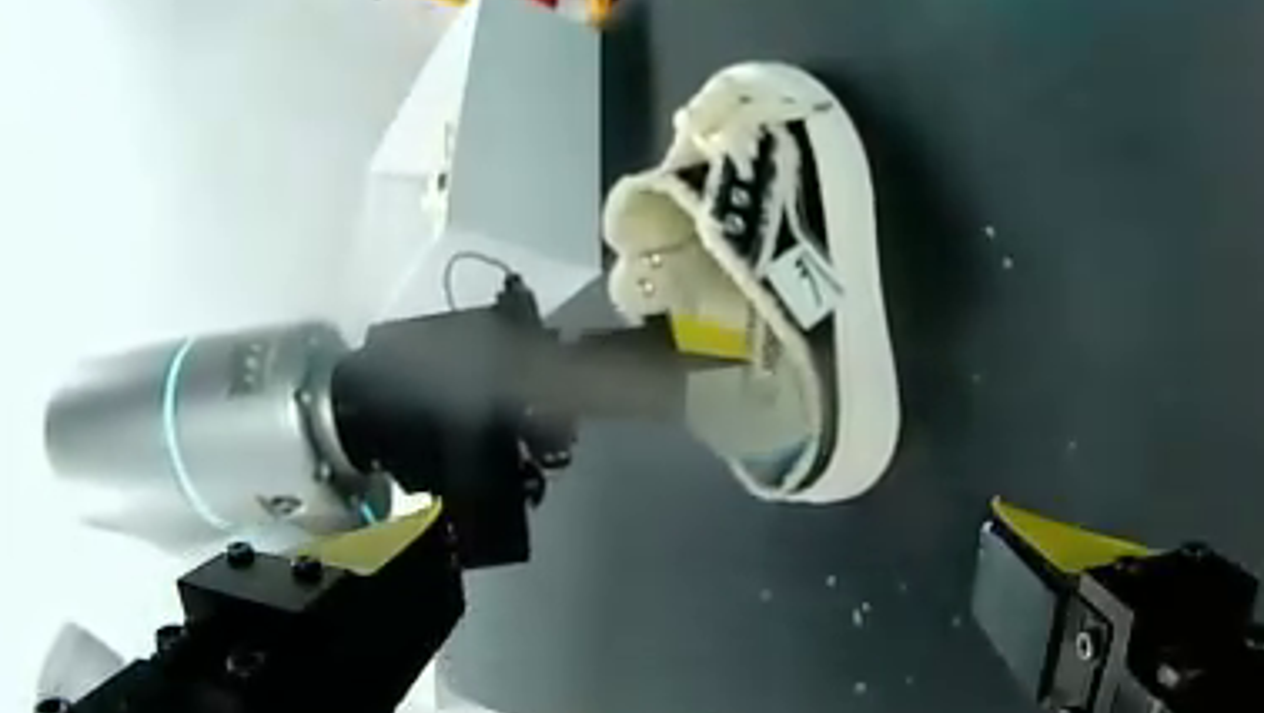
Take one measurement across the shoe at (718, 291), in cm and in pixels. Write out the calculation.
Actual span ≈ 13.1 cm
Endpoints: (615, 305), (877, 271)
Span in the image = √((877 − 615)² + (305 − 271)²) = 264 px
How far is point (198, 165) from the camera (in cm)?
140.7
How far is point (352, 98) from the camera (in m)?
1.752
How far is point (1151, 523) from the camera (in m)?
0.219
